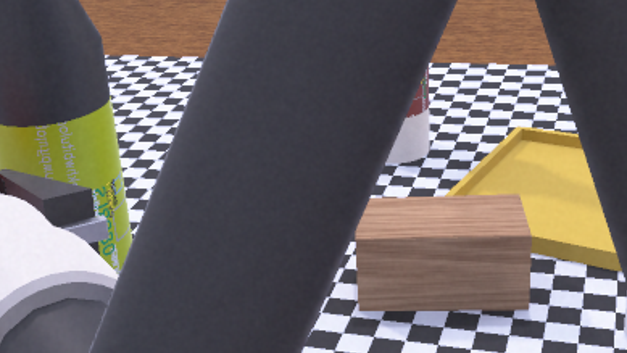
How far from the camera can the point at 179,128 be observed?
26.3 cm

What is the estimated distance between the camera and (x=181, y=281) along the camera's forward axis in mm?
253

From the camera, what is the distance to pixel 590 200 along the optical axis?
760mm

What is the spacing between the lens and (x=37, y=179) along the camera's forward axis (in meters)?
0.494

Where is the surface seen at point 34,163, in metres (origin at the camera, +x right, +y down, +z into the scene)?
(-0.162, -0.008, 0.567)

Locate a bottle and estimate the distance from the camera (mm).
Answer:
(42, 53), 544 mm

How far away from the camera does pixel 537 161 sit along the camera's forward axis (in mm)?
828

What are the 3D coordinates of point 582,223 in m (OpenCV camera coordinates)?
(0.189, 0.033, 0.729)

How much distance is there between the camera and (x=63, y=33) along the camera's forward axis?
1.807 ft

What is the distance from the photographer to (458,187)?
769mm

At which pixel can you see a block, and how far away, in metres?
(444, 253), 0.621 metres

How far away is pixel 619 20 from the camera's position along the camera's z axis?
9.92 inches
